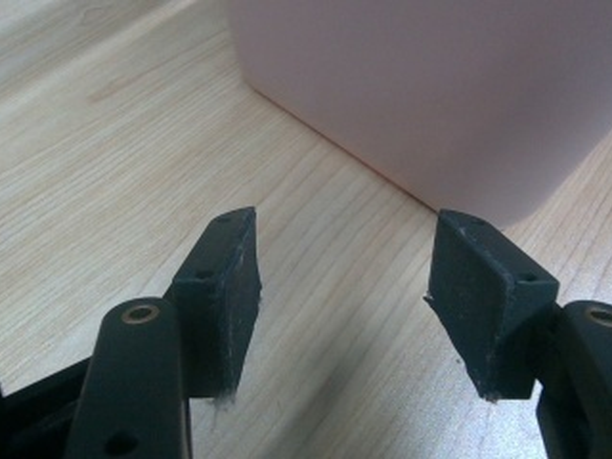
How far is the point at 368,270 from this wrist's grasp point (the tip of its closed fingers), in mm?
41

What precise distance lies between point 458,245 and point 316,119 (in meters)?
0.100

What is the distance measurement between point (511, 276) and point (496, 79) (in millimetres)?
55

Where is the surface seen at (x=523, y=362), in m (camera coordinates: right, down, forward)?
(0.042, 0.025, 0.079)

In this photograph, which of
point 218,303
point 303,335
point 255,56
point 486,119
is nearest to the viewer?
point 218,303

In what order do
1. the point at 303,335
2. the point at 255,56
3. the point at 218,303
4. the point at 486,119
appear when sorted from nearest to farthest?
the point at 218,303 < the point at 486,119 < the point at 303,335 < the point at 255,56

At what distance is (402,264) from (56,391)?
0.379 ft

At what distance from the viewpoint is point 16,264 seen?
0.158m

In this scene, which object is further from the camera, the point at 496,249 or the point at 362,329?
the point at 362,329

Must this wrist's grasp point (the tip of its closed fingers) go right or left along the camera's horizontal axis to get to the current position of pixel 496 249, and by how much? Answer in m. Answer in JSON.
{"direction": "right", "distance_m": 0.028}

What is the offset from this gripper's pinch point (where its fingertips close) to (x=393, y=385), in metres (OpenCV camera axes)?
(0.018, 0.043, 0.020)

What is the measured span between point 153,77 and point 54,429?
0.590 ft

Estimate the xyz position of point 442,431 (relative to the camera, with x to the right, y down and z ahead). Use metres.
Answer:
(0.042, 0.062, 0.126)

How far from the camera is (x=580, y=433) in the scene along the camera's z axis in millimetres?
64

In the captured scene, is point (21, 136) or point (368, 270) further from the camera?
point (21, 136)

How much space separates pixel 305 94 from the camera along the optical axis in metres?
0.166

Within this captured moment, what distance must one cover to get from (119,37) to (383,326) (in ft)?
0.663

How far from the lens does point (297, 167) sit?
0.175 m

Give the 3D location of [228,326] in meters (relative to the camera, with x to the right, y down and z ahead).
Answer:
(-0.015, 0.019, 0.081)

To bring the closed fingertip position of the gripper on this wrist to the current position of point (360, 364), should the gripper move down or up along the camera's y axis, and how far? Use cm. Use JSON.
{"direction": "down", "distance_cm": 3.7}

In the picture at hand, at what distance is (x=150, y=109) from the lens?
7.65 inches

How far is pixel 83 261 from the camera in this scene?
15.8 centimetres

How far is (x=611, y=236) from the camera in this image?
0.156 m

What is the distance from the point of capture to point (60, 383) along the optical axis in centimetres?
6.8

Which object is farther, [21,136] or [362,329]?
[21,136]

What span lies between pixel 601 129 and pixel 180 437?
116mm

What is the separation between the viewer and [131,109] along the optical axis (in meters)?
0.195
